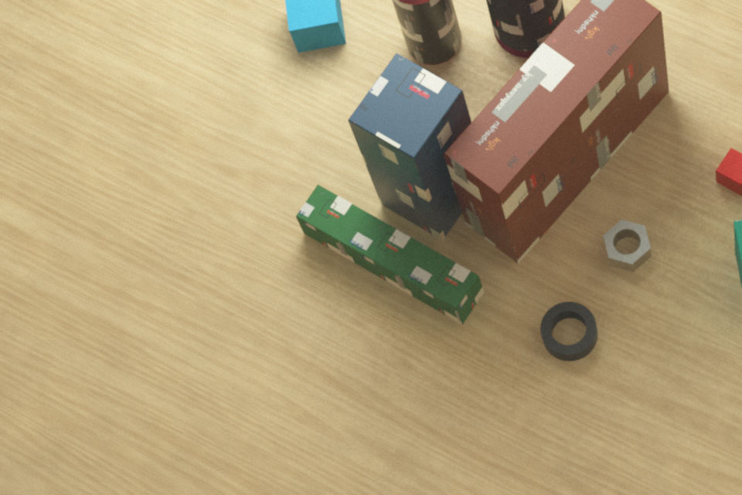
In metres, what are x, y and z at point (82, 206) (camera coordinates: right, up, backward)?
(-0.274, 0.039, -2.275)

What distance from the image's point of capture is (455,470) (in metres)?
2.123

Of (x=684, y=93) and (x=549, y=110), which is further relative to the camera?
(x=684, y=93)

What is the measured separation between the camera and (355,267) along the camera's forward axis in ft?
7.246

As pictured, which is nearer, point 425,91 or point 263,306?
point 425,91

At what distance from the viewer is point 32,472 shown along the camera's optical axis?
2.185 meters

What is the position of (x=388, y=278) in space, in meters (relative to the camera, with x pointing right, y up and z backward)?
(0.016, -0.028, -2.182)

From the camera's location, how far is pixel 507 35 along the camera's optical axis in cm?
222.4

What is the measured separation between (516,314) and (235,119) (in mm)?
339

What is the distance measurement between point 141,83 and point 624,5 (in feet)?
1.649

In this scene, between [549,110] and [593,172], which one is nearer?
[549,110]

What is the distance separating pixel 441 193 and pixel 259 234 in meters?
0.199

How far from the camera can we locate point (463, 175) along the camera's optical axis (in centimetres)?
206.9

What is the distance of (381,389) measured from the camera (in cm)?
216.1

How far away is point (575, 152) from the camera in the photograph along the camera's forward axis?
6.958ft

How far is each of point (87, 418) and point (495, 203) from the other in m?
0.435

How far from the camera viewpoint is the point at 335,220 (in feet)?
7.151
